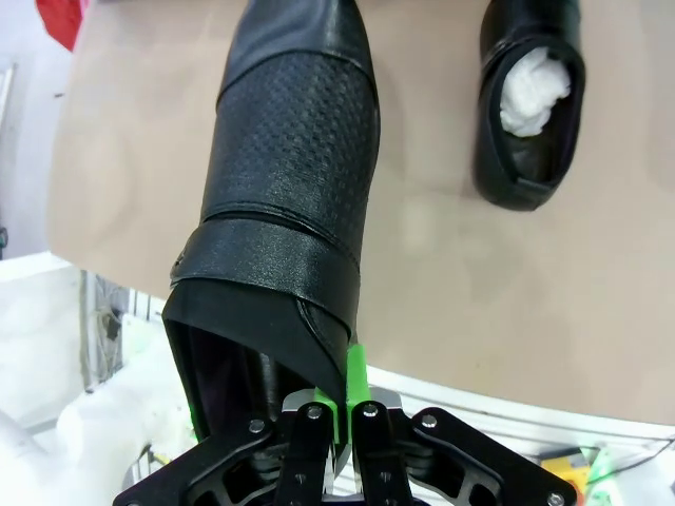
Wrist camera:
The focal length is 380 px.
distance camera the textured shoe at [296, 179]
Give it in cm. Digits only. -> 12.5
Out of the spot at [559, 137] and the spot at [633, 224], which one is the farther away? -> spot at [633, 224]
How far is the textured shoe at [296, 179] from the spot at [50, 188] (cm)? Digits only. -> 51.3
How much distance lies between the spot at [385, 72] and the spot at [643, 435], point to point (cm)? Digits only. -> 66.5
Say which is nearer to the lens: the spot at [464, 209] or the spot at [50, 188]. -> spot at [464, 209]
